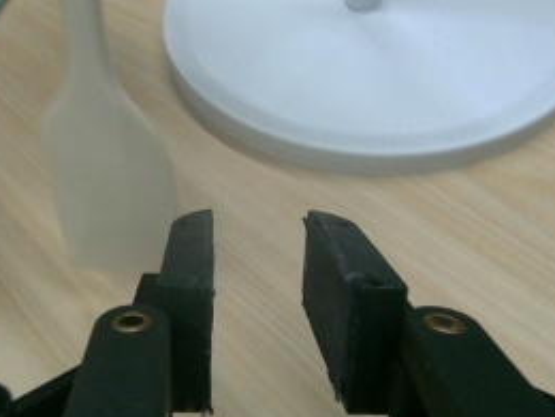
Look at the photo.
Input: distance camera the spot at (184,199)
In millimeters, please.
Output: 191 millimeters
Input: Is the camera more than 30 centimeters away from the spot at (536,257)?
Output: Nope
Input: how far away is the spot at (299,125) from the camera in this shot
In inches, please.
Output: 7.8 inches
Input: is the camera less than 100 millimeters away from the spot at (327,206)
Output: Nope
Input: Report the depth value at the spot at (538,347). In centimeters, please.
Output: 15.9 centimeters
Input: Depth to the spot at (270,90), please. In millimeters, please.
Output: 211 millimeters
